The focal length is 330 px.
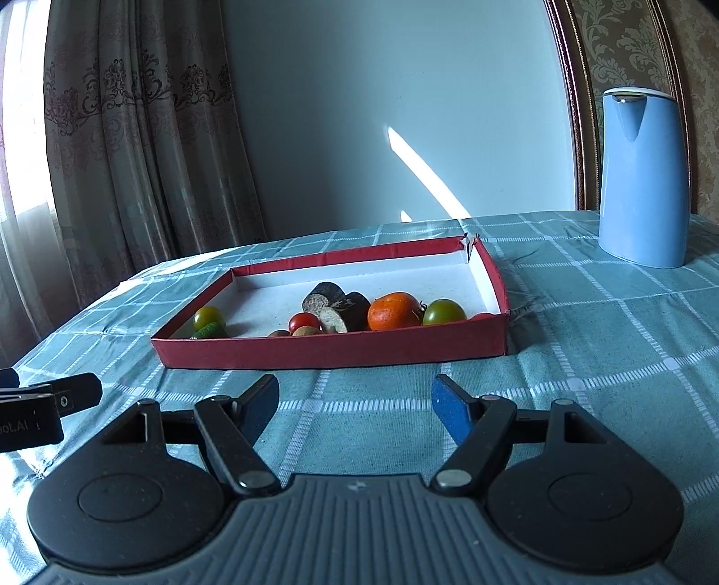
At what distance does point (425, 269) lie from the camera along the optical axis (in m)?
0.391

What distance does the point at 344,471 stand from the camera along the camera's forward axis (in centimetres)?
16.8

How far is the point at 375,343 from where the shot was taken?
0.233 metres

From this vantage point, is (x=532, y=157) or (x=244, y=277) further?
(x=532, y=157)

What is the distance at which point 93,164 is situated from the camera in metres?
0.723

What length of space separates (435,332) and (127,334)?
40.5cm

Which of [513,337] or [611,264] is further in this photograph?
[611,264]

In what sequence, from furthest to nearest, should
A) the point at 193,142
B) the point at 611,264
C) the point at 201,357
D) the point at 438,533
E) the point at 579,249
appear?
the point at 193,142 > the point at 579,249 > the point at 611,264 > the point at 201,357 > the point at 438,533

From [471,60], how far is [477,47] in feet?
0.183

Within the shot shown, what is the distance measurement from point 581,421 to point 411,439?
12.3 centimetres

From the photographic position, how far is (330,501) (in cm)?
5.1

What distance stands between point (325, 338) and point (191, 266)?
53.2 cm

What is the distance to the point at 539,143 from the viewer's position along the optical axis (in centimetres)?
82.3

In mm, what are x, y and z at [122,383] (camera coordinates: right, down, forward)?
(-235, 82, 272)

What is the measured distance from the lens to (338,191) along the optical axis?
1209 millimetres

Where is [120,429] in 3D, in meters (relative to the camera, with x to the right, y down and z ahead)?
(-0.061, 0.033, 0.066)

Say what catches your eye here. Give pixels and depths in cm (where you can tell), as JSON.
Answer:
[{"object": "shallow red box", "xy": [333, 351], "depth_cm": 24.1}, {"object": "tall light blue jug", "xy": [643, 180]}, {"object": "red tomato", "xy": [304, 322], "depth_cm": 28.5}, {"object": "small green fruit", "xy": [210, 331]}]

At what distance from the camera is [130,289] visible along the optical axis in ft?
1.913
